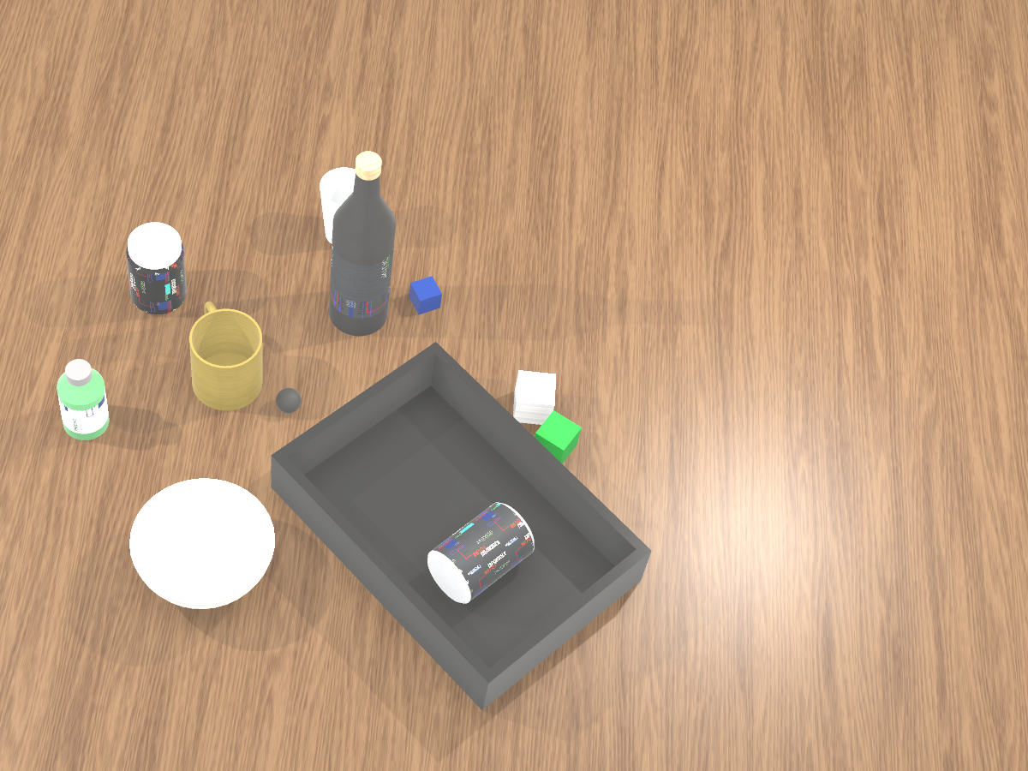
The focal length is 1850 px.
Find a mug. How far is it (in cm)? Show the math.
Location: (226, 358)
Opposite edges: (225, 309), (225, 410)
Apparent span = 410 - 309 = 101 px
Physical span: about 12.5 cm
Distance from the camera = focal length * physical span / apparent span = 1850 * 12.5 / 101 = 229.0 cm
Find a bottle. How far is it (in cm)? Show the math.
Location: (82, 401)
Opposite edges: (59, 403), (105, 395)
Apparent span = sqrt((105 - 59)^2 + (403 - 395)^2) = 47 px
Physical span: about 5.5 cm
Distance from the camera = focal length * physical span / apparent span = 1850 * 5.5 / 47 = 216.5 cm
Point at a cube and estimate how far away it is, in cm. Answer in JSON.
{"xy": [558, 435], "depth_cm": 227.7}
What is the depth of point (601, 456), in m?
2.317
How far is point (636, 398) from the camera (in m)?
2.370
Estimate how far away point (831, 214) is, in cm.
257.7
